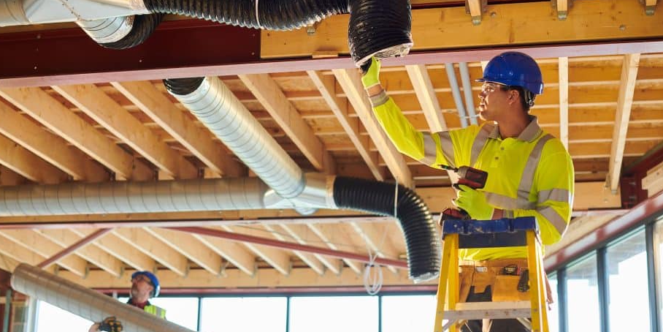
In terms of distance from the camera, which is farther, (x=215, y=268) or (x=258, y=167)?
(x=215, y=268)

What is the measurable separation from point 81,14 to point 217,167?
3.77m

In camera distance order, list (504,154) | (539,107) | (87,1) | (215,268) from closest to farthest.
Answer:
(504,154)
(87,1)
(539,107)
(215,268)

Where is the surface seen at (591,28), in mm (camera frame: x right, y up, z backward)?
(1432, 753, -4943)

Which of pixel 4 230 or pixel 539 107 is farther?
pixel 4 230

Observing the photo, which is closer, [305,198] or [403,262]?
[305,198]

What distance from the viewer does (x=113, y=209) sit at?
8.06 metres

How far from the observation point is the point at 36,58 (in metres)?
5.62

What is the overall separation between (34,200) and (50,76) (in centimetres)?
279

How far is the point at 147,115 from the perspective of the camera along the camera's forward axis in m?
7.42

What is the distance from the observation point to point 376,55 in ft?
13.0

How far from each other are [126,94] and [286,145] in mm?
2073

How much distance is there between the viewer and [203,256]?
1186cm

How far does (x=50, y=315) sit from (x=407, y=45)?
10.3 meters

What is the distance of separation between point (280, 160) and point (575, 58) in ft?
7.77

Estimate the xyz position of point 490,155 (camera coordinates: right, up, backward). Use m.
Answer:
(0.61, 0.04, -3.46)

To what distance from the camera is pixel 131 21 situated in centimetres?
484

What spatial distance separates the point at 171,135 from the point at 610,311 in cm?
449

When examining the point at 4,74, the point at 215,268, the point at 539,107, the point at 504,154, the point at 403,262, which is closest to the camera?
the point at 504,154

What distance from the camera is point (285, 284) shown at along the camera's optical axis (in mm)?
12485

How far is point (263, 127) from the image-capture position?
7.40 m

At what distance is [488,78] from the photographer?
349 cm

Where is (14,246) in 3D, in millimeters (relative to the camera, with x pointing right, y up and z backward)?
(-4087, -1040, -11481)
